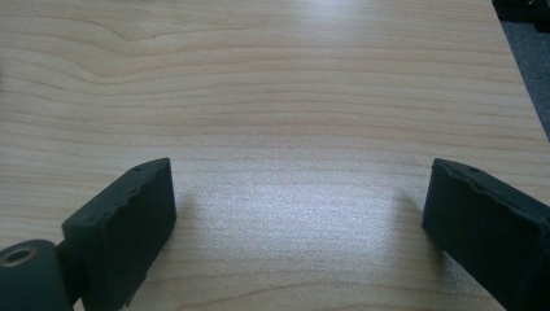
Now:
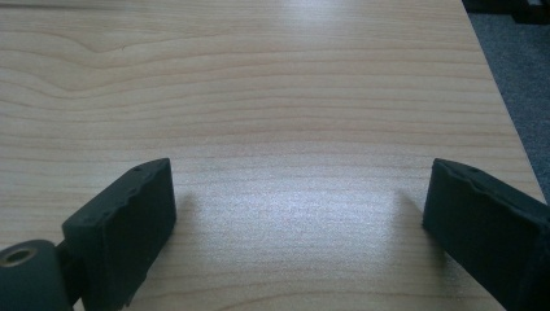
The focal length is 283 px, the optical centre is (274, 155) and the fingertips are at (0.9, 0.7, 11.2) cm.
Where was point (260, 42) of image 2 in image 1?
[288, 37]
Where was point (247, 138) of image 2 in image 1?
[274, 129]
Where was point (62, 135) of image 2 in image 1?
[95, 118]
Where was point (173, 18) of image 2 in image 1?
[203, 11]
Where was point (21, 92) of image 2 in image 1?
[57, 76]
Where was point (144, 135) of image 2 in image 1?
[173, 122]
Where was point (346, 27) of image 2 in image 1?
[375, 26]
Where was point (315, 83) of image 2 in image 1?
[342, 80]
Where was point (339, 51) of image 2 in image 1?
[366, 49]
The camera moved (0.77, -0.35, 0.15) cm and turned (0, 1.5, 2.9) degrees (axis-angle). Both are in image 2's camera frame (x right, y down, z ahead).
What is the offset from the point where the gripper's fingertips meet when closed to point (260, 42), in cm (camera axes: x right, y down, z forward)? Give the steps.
Match in image 1: (288, 37)
Lens distortion: small
Corrected for the turn = (288, 37) rotated by (0, -1.5, -2.9) degrees = (275, 37)
Disparity in x = 275 − 260 = 15 px
Pixels from centre = 275 − 274 = 1 px
Depth = (focal length × move right − pixels from centre × move ahead) ÷ disparity = (283 × 0.77 − 1 × 0.15) ÷ 15 = (217.91 − 0.15) ÷ 15 = 217.76 ÷ 15 = 14.5 cm
Right of the camera = (x − centre x) × depth ÷ focal length = (260 − 274) × 14.5 ÷ 283 = -0.7 cm
Down from the camera = (y − centre y) × depth ÷ focal length = (42 − 155) × 14.5 ÷ 283 = -5.8 cm
Offset = (right, down, depth) − fingertips = (-0.7, -5.8, 14.5) − (0.9, 0.7, 11.2) = (-1.6, -6.5, 3.3) cm
If I closed now, would that point be between the fingertips? no
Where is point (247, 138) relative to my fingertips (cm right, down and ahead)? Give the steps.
Match in image 1: (274, 129)
Lens distortion: small
Corrected for the turn = (274, 129) rotated by (0, -1.5, -2.9) degrees = (265, 129)
Disparity in x = 265 − 247 = 18 px
Pixels from centre = 265 − 274 = -9 px
Depth = (focal length × move right − pixels from centre × move ahead) ÷ disparity = (283 × 0.77 − (-9) × 0.15) ÷ 18 = (217.91 − (-1.35)) ÷ 18 = 219.26 ÷ 18 = 12.2 cm
Right of the camera = (x − centre x) × depth ÷ focal length = (247 − 274) × 12.2 ÷ 283 = -1.2 cm
Down from the camera = (y − centre y) × depth ÷ focal length = (138 − 155) × 12.2 ÷ 283 = -0.7 cm
Offset = (right, down, depth) − fingertips = (-1.2, -0.7, 12.2) − (0.9, 0.7, 11.2) = (-2.1, -1.4, 1.0) cm
If I closed now, would that point be between the fingertips? maybe
